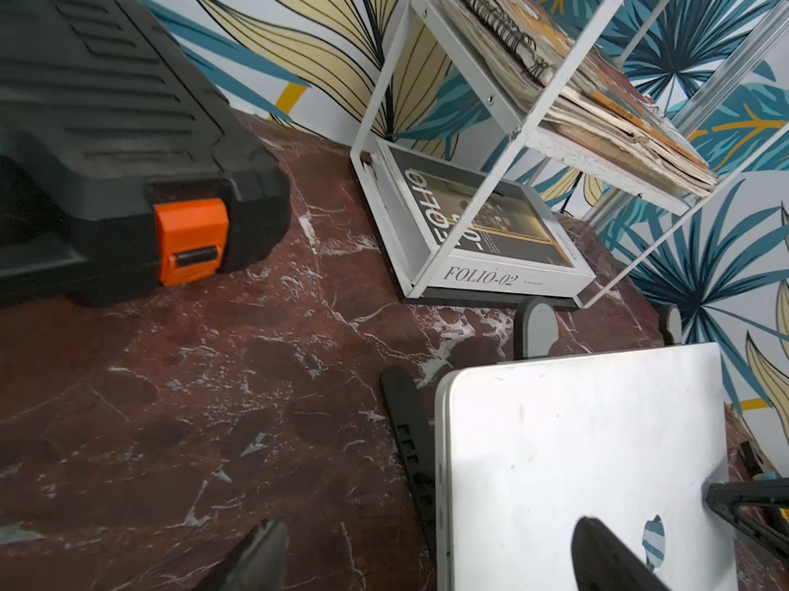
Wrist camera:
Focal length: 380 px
How far ahead of your fingertips is the low black stand at <408, 430>, counting only the way the gripper faces (inches)? A rough figure will do. Digits only.
Answer: 6
